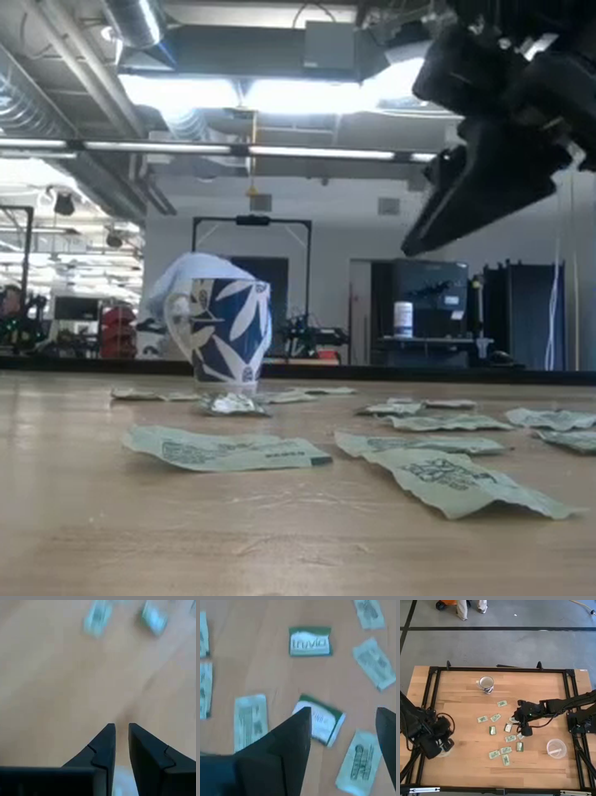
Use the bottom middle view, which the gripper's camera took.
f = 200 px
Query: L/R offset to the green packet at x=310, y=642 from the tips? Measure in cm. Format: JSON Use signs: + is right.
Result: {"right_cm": -2.6}
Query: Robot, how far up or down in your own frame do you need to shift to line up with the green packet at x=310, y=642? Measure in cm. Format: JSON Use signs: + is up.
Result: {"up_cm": 2.2}
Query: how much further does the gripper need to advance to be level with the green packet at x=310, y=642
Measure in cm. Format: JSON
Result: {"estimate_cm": 14.6}
